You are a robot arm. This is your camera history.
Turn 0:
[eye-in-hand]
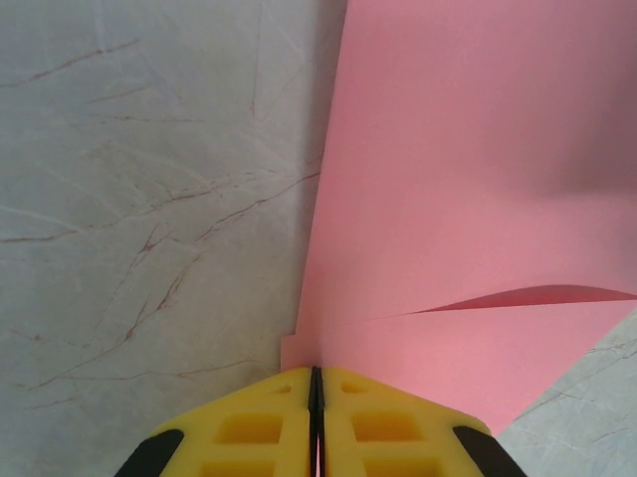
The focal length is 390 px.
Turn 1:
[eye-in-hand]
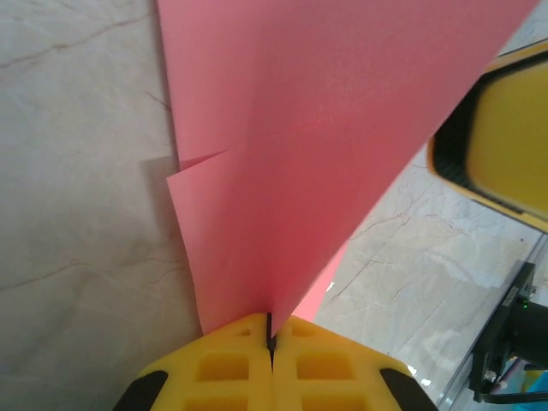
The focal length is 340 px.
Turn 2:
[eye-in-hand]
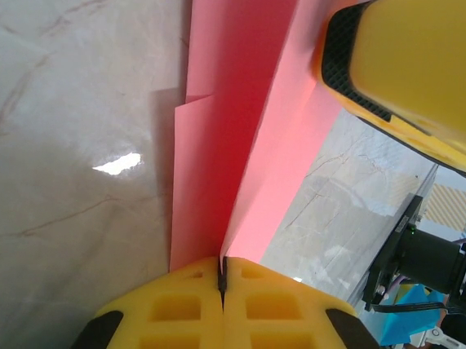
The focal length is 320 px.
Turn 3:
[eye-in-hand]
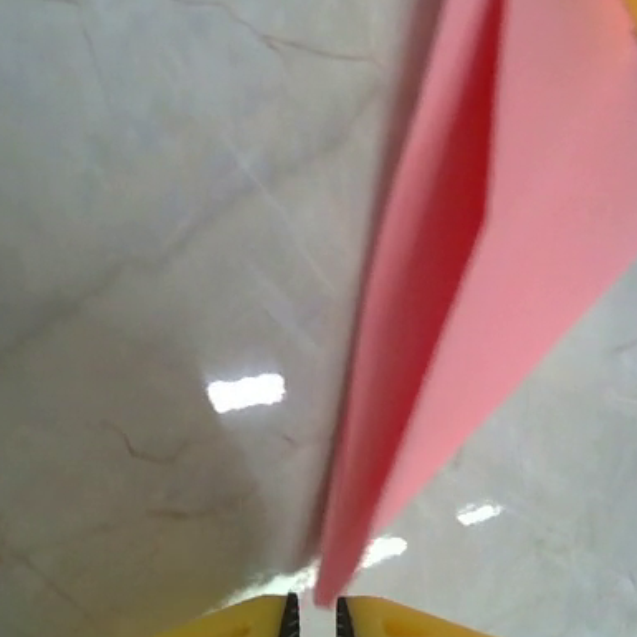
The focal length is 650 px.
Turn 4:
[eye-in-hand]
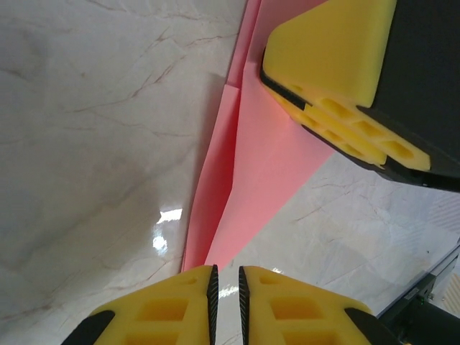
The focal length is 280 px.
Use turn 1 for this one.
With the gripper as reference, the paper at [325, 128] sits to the right.
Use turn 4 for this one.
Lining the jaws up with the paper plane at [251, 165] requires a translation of 0.011 meters to the right and 0.020 meters up.
